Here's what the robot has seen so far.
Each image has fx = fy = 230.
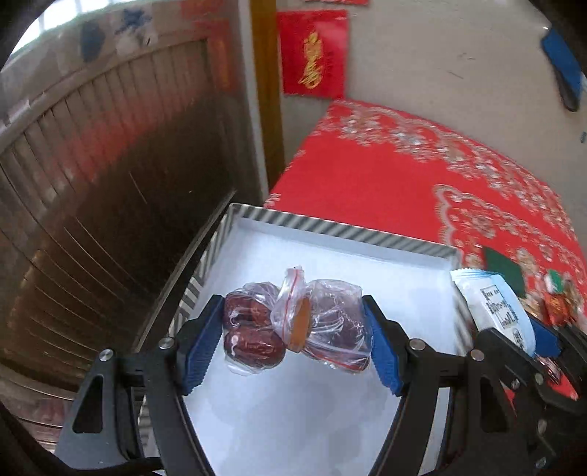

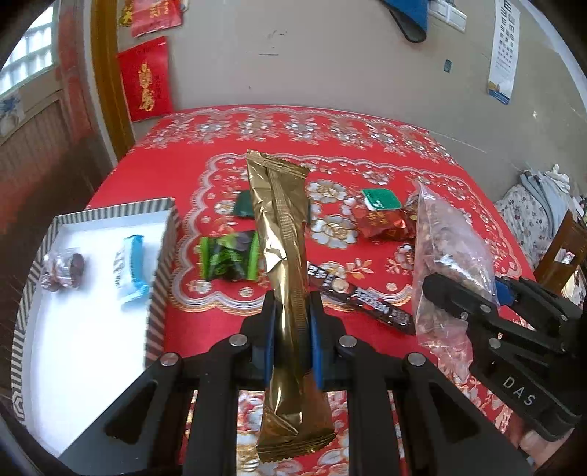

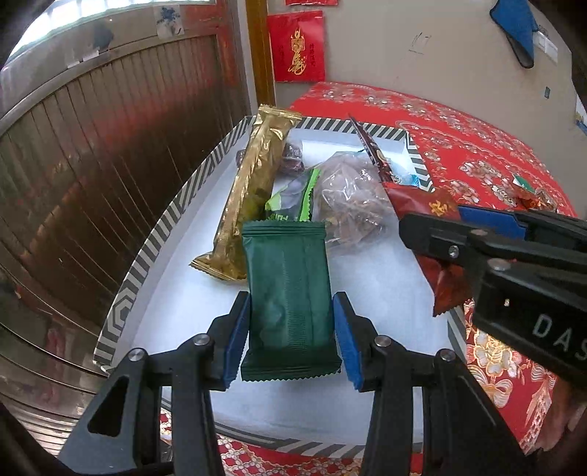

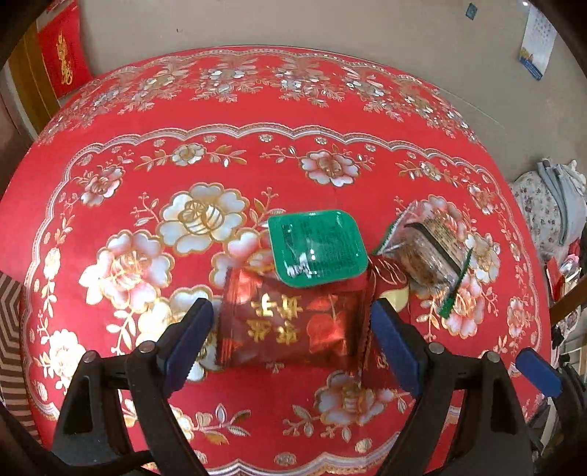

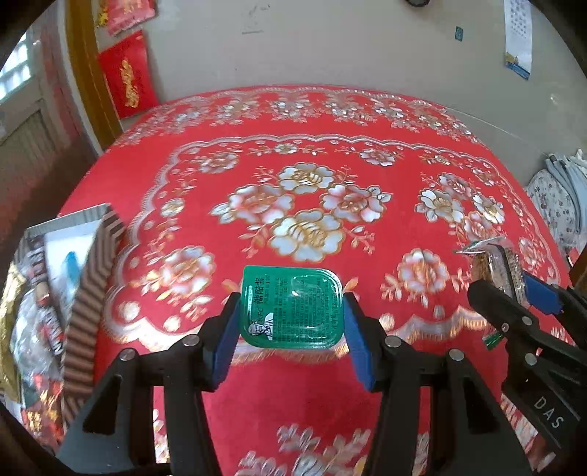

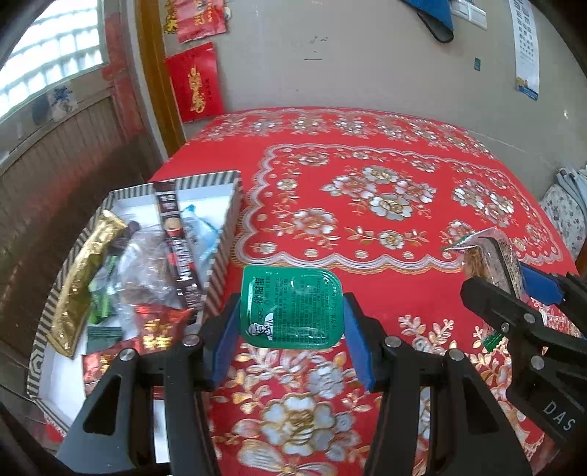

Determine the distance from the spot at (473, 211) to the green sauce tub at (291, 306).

0.322 meters.

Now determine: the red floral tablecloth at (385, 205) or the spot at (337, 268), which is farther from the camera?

The red floral tablecloth at (385, 205).

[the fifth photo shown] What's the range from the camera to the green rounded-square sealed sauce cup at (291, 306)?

0.109 meters.

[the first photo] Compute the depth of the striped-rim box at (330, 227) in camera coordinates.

0.194 meters.

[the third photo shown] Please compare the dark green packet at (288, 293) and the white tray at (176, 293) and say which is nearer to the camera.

The dark green packet.

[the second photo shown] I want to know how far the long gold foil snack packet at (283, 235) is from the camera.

0.114 meters.

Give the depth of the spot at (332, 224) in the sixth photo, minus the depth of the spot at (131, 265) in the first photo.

-0.067 meters.

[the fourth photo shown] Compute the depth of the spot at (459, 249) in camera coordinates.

0.134 meters.

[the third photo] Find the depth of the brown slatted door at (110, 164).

0.265 meters.

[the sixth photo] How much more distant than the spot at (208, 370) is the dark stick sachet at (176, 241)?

0.119 meters.

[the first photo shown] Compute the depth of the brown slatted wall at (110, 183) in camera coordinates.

0.236 meters.

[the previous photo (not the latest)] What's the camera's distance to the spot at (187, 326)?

0.141 meters.

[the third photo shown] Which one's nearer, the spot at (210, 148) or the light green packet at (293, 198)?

The light green packet at (293, 198).

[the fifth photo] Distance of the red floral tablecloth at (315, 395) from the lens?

0.116 meters.

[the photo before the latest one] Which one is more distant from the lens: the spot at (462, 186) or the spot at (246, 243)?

The spot at (462, 186).

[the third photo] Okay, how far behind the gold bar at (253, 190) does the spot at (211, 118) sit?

0.319 meters.

